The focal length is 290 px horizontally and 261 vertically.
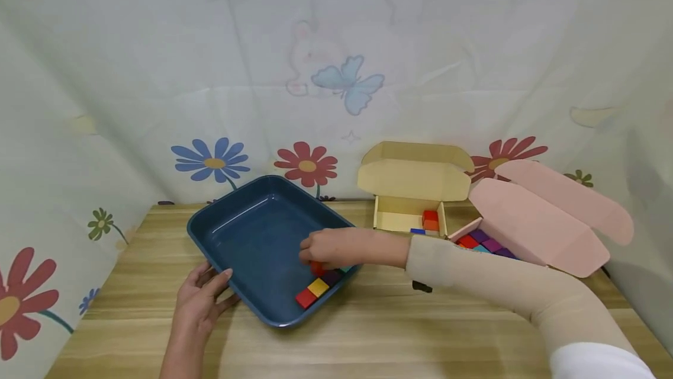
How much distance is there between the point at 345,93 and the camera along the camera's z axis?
1.699ft

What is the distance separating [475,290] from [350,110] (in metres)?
0.38

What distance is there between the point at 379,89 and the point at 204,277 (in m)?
0.50

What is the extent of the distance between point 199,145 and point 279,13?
322mm

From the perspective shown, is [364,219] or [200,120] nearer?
[200,120]

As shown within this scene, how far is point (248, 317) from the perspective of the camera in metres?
0.53

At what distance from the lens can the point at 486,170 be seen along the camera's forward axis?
650mm

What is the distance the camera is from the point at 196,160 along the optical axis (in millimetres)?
622

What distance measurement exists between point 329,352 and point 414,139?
1.493 ft

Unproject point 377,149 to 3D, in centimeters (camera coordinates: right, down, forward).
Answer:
(8.6, -9.5, 61.1)

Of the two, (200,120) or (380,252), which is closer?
(380,252)

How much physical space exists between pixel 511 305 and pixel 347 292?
11.49 inches

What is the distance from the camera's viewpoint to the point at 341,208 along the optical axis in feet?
2.40

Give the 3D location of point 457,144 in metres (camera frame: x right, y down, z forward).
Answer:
(0.245, -0.100, 0.587)

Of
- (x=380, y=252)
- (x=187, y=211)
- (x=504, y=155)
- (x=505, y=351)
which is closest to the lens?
(x=380, y=252)

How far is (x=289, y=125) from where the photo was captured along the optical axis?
0.59 metres

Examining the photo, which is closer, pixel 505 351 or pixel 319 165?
pixel 505 351

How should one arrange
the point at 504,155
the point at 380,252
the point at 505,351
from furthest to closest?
1. the point at 504,155
2. the point at 505,351
3. the point at 380,252

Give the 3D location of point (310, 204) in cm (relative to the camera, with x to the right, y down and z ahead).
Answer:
(-6.0, 3.7, 66.5)

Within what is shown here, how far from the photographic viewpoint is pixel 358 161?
647 millimetres

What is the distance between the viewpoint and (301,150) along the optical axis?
640mm

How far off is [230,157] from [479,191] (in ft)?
1.77

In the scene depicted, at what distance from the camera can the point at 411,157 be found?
0.61 meters
